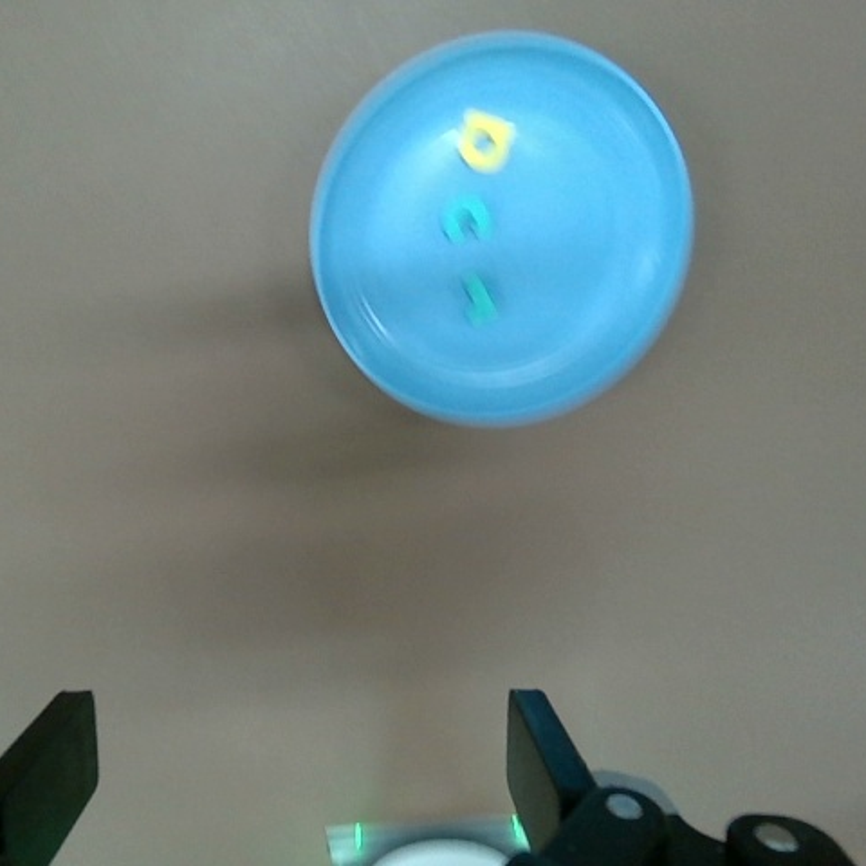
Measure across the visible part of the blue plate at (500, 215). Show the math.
Physical size: about 19.7 cm
Opposite edges: (311, 229), (691, 229)
Size in pixels = 691 - 311 = 380 px
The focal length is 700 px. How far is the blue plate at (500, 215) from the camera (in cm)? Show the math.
Distance from the camera = focal length * physical size / size in pixels = 700 * 19.7 / 380 = 36.3 cm
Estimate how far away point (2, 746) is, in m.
0.539
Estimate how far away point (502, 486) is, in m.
0.447
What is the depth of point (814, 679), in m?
0.505
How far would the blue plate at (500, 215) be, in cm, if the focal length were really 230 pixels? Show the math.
Distance from the camera = focal length * physical size / size in pixels = 230 * 19.7 / 380 = 11.9 cm
